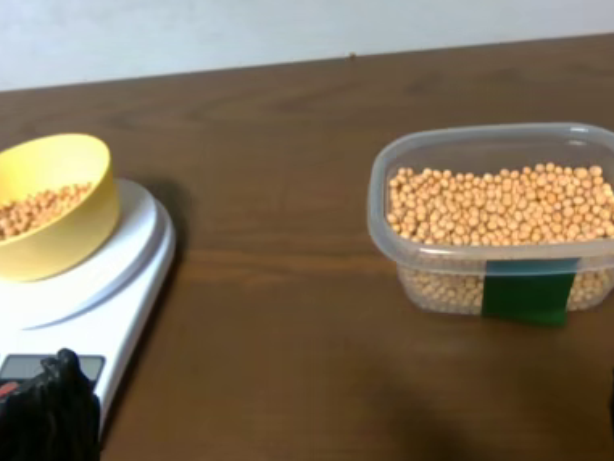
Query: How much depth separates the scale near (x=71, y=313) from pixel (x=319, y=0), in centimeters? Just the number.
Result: 23
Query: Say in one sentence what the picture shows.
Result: A yellow bowl of small round tan beans sits on a white scale, with a clear plastic tub of similar beans to its right on a dark brown wooden table.
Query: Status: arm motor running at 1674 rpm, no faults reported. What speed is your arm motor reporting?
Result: 1674 rpm
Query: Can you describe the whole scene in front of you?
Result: I see a dark brown wooden surface with a pale wall behind it. On the left is a white scale holding a yellow bowl with some small round tan beans in it, and on the right is a clear plastic tub with more of them and a green patch on its front. Dark parts, probably of my gripper, show at the lower left and right edges.
